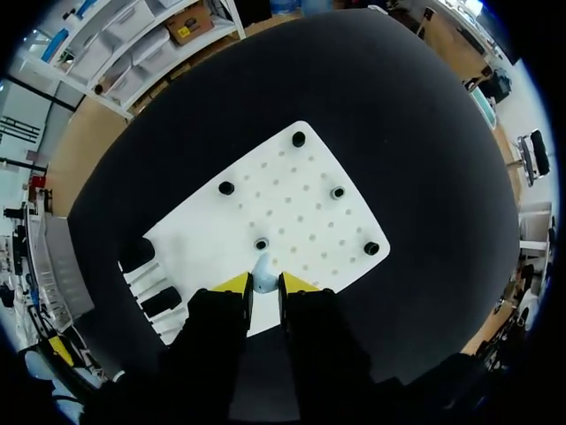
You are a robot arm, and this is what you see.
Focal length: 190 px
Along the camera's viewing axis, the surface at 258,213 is 6.6 in out.
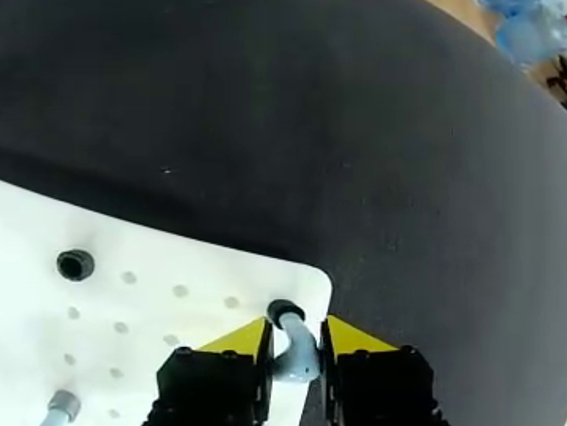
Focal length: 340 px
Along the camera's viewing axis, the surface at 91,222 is 4.3 in out.
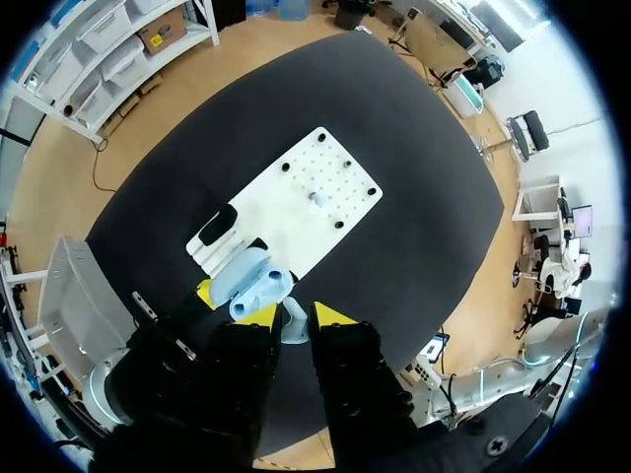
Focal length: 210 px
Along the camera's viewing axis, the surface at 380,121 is 13.6 in out.
